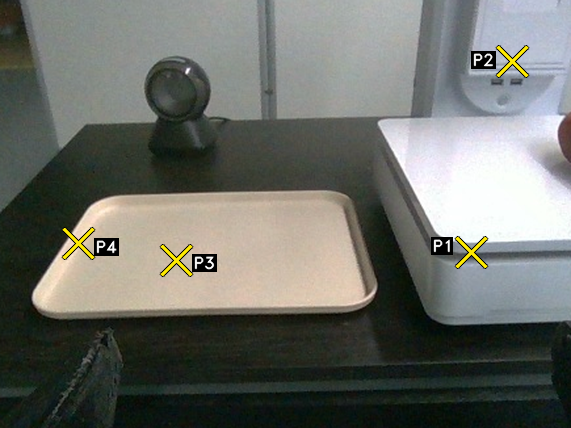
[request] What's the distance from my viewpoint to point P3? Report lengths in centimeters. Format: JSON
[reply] {"estimate_cm": 51.9}
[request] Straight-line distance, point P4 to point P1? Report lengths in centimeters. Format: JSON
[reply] {"estimate_cm": 38.7}
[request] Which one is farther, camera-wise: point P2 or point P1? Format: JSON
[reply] {"estimate": "point P2"}
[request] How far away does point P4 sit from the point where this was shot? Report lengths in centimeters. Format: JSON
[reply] {"estimate_cm": 54.5}
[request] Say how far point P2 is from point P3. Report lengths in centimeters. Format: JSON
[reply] {"estimate_cm": 44.9}
